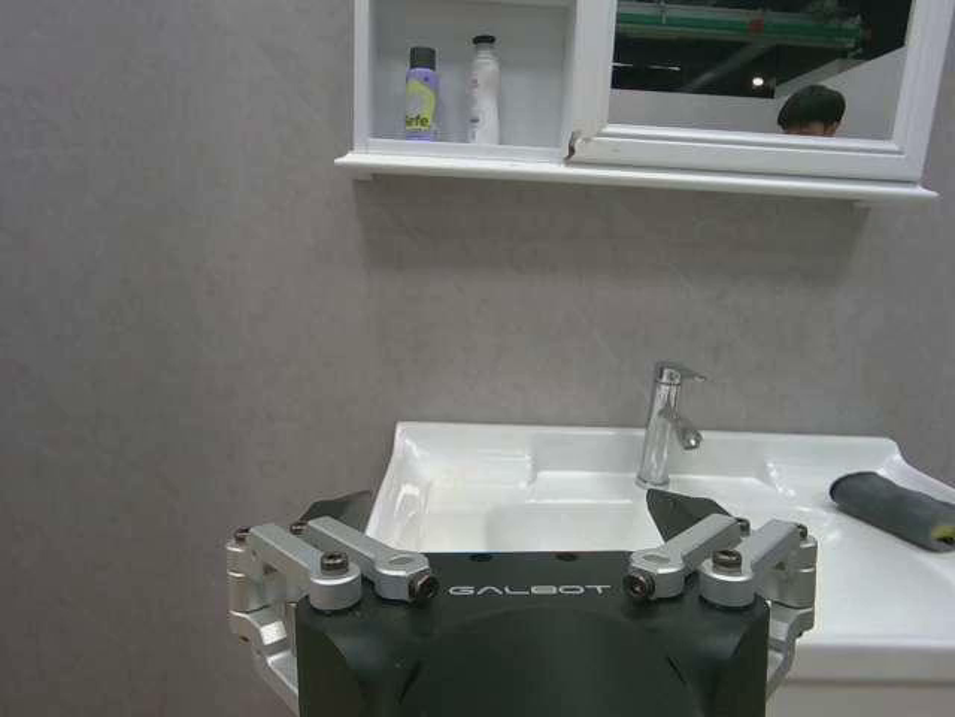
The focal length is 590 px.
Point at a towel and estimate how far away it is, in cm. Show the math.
Pixel: (893, 507)
Endpoints: (886, 533), (905, 487)
Span in pixels = √((905 - 886)² + (533 - 487)²) = 50 px
Physical span ≈ 6.8 cm
Distance from the camera = focal length · physical span / span in pixels = 590 · 6.8 / 50 = 80.2 cm
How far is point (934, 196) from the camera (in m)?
0.773
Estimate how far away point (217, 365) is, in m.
0.906
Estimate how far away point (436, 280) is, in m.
0.890
